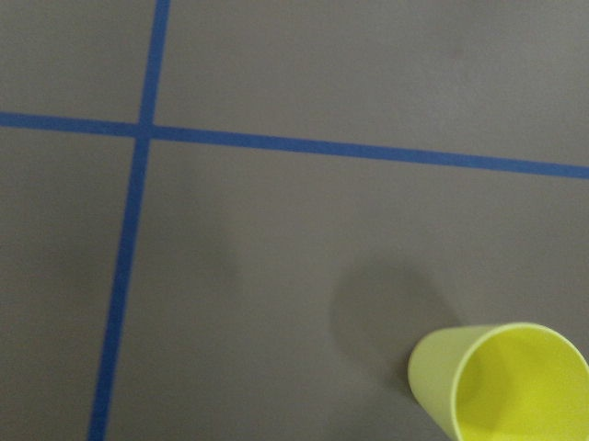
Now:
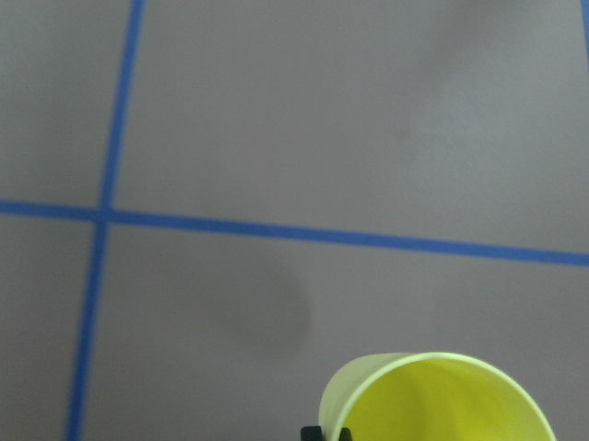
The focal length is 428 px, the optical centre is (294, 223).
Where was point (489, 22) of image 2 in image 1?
out of view
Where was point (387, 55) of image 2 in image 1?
out of view
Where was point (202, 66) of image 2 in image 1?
out of view
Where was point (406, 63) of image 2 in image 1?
out of view
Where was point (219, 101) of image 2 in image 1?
out of view
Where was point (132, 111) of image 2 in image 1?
out of view
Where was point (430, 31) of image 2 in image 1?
out of view
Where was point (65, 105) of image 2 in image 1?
out of view
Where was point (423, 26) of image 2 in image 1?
out of view
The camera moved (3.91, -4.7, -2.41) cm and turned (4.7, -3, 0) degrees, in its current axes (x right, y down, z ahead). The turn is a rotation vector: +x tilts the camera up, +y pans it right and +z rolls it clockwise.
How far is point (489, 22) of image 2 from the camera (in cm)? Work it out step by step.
In image 1: out of view, so can't triangulate
Depth: about 39.5 cm
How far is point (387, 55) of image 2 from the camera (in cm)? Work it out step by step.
In image 1: out of view, so can't triangulate
Depth: about 37.7 cm
